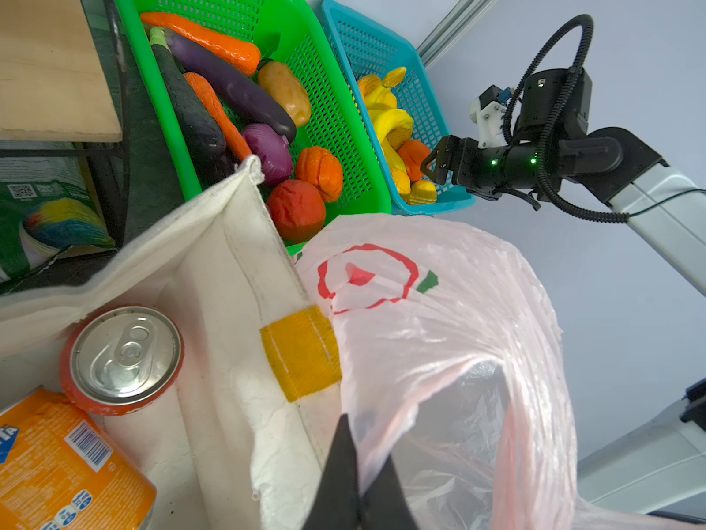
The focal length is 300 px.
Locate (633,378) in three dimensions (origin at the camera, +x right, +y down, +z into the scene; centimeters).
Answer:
(52.0, 19.6, 55.3)

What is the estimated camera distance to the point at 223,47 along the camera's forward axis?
0.39m

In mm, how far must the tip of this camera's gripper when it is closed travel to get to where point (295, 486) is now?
104

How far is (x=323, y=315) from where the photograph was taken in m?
0.15

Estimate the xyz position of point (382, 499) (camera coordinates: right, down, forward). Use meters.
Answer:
(0.006, 0.045, 0.061)

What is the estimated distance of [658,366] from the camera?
527 millimetres

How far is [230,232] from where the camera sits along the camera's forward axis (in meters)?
0.15

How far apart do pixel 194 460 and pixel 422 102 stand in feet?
2.18

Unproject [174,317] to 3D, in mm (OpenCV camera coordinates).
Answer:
(-138, 38, 228)

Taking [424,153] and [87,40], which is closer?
[87,40]

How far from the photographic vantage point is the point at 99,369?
17.3 centimetres

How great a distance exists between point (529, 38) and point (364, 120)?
0.39 m

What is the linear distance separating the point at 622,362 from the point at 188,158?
761mm

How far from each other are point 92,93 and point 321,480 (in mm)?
213

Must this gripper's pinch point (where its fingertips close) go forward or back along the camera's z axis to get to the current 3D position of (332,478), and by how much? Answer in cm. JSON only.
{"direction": "back", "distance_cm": 2.5}

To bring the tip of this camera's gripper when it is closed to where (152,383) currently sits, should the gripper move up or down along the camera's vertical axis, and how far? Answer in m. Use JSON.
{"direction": "down", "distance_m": 0.021}

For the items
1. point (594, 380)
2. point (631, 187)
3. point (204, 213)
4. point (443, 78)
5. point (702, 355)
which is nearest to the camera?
point (204, 213)

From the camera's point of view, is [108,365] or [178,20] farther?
[178,20]

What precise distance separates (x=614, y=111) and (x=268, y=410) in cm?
66.9

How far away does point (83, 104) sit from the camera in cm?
15.7

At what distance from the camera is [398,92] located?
0.65 m

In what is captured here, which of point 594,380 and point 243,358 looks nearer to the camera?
point 243,358

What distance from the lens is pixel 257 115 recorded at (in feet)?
1.27

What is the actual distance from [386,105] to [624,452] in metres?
0.56

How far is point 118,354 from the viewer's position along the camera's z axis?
179 millimetres

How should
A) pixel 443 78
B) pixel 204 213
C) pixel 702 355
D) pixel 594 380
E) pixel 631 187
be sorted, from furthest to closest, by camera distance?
1. pixel 443 78
2. pixel 594 380
3. pixel 702 355
4. pixel 631 187
5. pixel 204 213

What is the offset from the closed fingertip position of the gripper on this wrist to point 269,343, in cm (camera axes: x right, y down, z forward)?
(-4.1, -1.2, 5.7)
